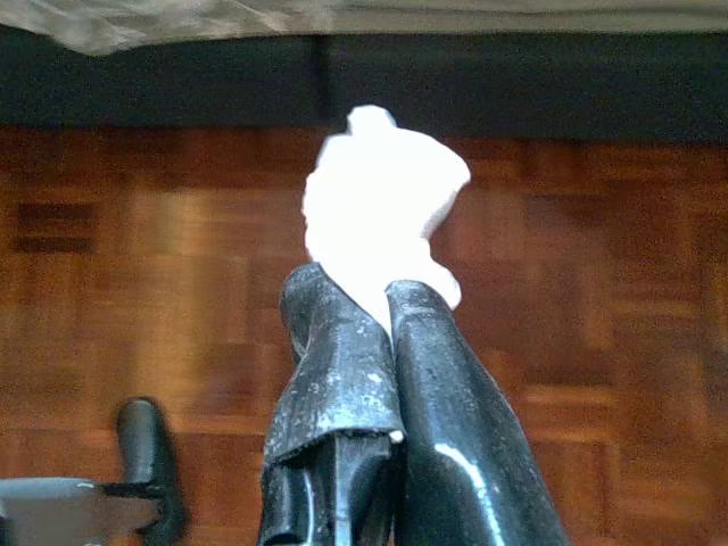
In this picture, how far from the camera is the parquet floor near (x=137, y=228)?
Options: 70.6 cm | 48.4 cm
70.6 cm
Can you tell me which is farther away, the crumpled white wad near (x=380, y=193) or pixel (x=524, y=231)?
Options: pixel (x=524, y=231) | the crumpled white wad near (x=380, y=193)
pixel (x=524, y=231)
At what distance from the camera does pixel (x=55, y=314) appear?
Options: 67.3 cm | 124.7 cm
67.3 cm
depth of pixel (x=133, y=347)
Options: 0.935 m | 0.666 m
0.666 m
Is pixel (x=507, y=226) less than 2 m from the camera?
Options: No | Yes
Yes
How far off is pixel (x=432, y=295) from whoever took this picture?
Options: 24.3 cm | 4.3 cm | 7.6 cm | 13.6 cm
7.6 cm
